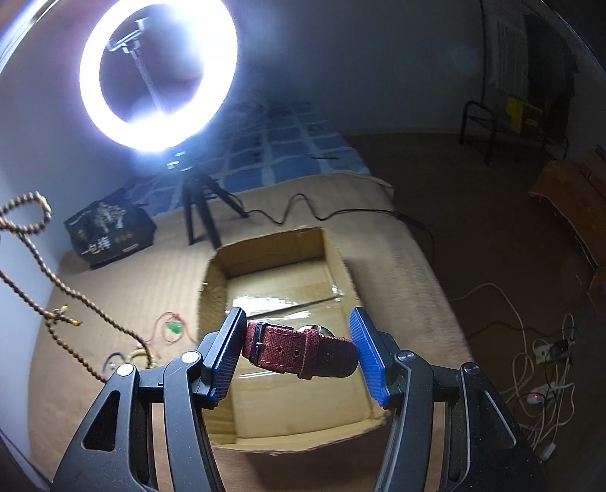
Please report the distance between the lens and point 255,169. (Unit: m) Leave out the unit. 0.639
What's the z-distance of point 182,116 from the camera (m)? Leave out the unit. 0.242
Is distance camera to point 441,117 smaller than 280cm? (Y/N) Y.
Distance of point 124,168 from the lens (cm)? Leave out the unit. 86.9
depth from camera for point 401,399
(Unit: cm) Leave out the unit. 6.1
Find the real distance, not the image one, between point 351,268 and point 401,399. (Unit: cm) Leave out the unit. 28.7
